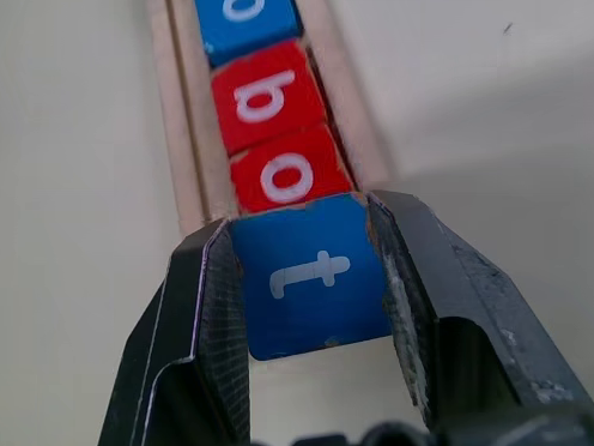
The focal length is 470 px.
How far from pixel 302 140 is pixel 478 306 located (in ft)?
0.247

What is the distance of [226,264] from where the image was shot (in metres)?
0.090

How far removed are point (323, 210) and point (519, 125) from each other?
67 millimetres

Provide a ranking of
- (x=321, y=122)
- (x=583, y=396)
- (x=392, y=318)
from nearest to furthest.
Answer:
(x=583, y=396) → (x=392, y=318) → (x=321, y=122)

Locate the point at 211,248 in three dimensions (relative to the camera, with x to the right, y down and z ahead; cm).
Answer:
(-1.5, 0.5, 8.4)

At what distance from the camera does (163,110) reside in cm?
14.2

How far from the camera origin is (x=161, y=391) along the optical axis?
0.199 feet

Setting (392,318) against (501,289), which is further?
(392,318)

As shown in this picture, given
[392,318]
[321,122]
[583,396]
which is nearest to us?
[583,396]

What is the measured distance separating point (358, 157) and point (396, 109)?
2.0 centimetres

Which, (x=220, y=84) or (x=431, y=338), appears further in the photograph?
(x=220, y=84)

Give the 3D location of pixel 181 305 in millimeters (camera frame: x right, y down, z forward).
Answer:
(-17, 12, 69)

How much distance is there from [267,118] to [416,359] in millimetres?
82

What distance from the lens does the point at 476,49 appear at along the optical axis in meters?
0.140

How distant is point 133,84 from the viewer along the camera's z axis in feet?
0.496

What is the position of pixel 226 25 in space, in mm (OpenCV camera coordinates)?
(-22, -62, 144)

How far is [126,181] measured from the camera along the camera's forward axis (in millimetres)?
139

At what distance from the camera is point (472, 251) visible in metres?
0.073

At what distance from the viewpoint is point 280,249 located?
97mm

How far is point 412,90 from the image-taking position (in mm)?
138

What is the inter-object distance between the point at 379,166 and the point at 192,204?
2.05 inches

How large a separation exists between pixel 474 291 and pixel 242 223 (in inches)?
1.94

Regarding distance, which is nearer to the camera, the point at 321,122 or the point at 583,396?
the point at 583,396
